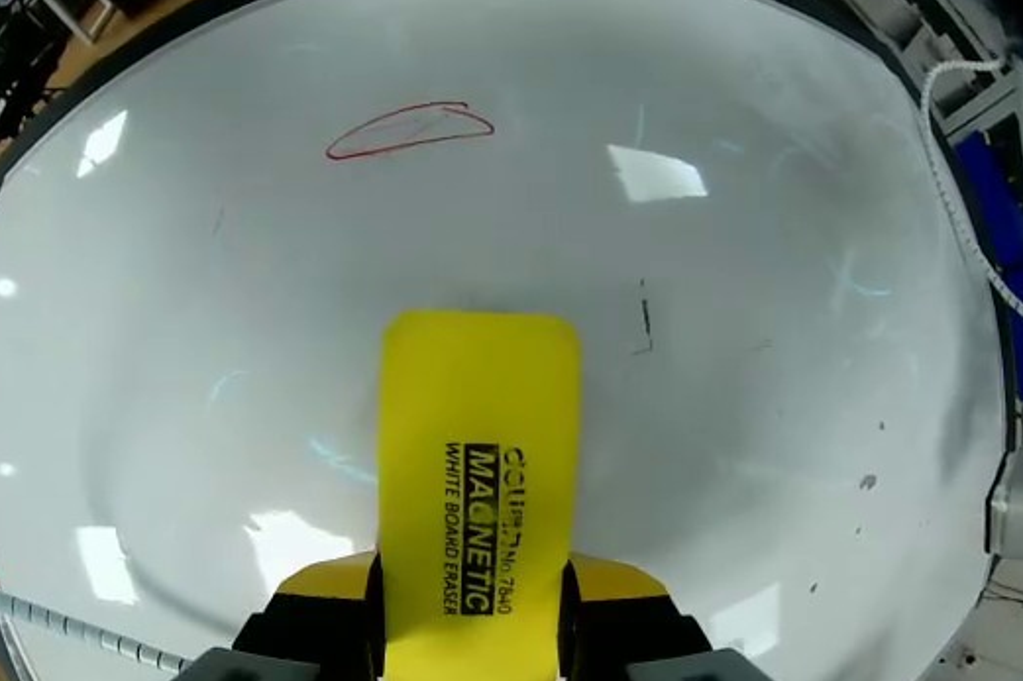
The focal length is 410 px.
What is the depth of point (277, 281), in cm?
13.0
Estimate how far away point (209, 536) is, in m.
0.12
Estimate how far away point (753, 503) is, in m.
0.12
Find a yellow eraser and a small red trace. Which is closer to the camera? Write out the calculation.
Yellow eraser: at (482, 389), depth: about 9.2 cm
Small red trace: at (407, 126), depth: about 13.4 cm
Compare the depths: 9.2 < 13.4
Closer to the camera: yellow eraser
